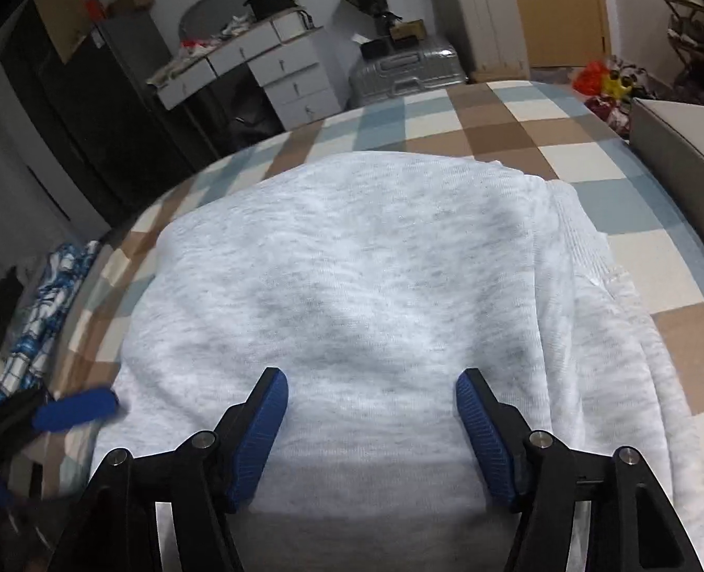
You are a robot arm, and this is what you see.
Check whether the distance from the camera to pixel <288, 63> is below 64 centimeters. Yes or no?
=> No
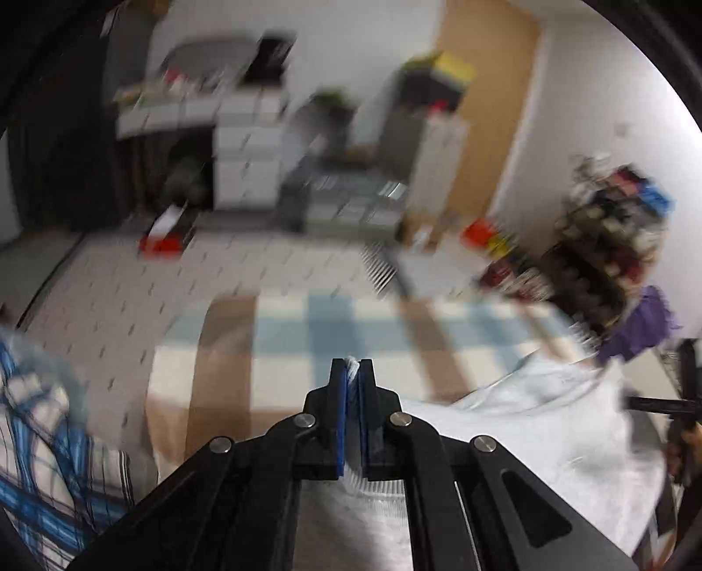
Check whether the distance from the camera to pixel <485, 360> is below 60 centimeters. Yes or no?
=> Yes
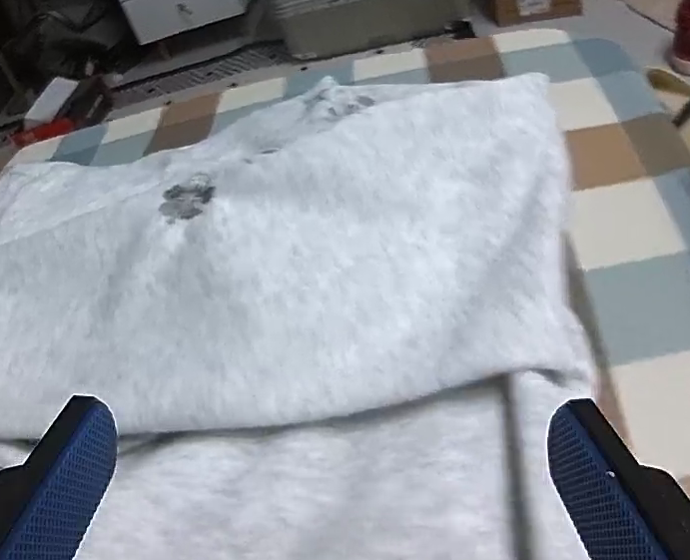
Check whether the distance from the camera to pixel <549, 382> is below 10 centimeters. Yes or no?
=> No
